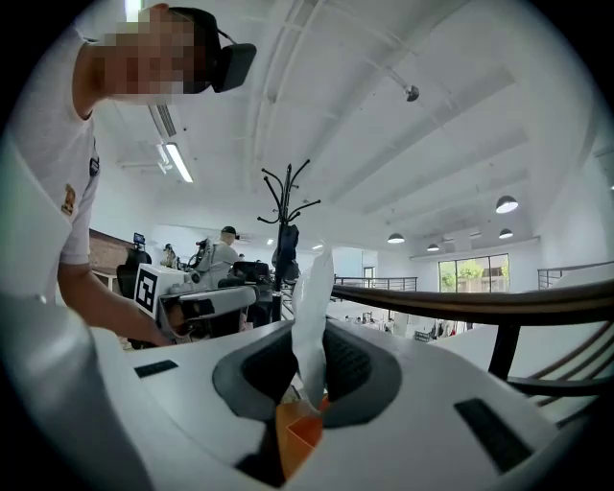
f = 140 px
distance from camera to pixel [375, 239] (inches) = 232.5
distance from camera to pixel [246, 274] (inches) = 41.5
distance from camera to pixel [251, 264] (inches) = 42.1
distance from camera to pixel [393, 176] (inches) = 140.7
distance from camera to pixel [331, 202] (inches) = 199.6
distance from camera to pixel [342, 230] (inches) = 212.8
